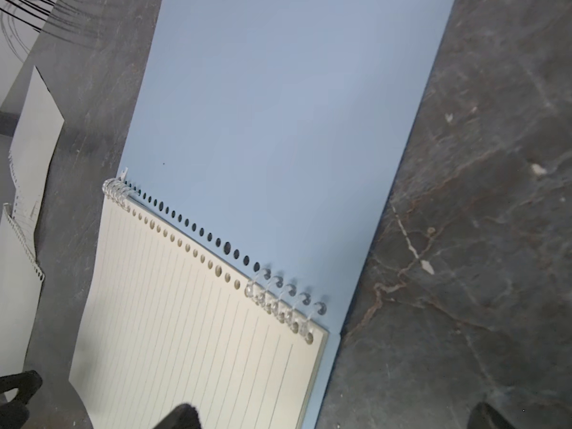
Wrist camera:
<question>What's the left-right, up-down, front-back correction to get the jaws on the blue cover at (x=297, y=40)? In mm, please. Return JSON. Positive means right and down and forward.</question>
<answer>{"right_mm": -22, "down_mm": -99, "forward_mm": 141}</answer>
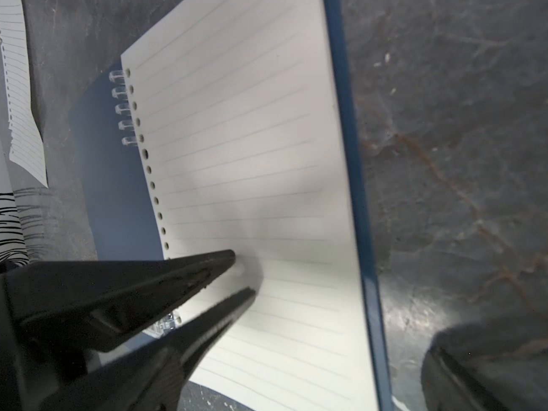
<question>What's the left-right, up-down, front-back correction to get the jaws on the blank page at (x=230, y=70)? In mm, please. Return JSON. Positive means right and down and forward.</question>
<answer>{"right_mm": -34, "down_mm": -79, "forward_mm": 78}</answer>
